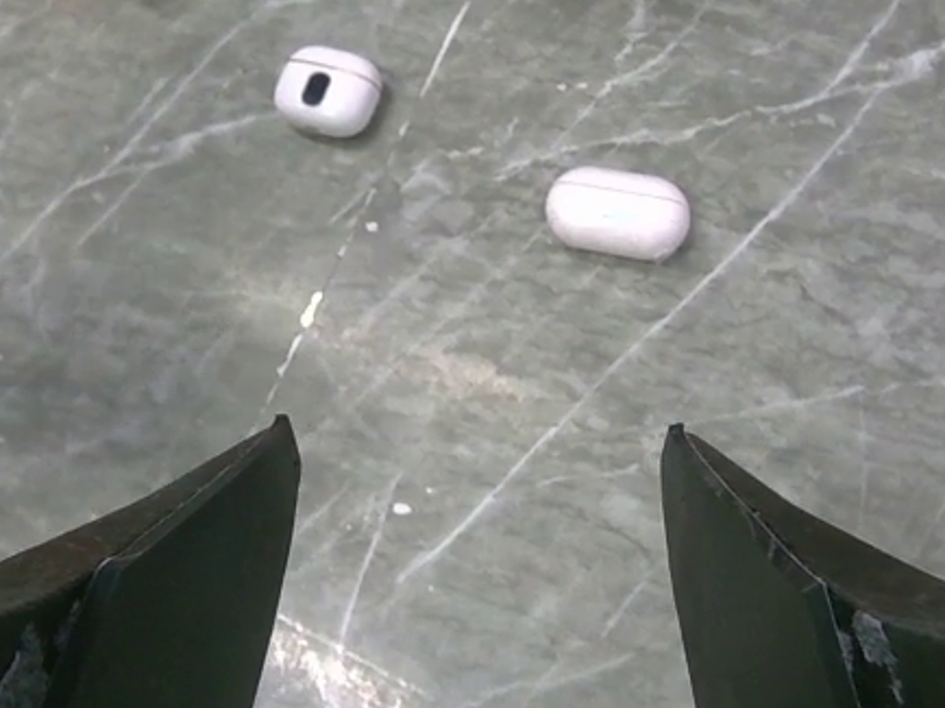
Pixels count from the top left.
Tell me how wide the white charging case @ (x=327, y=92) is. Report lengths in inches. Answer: Something like 2.1 inches.
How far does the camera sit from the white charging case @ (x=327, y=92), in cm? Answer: Approximately 43.5 centimetres.
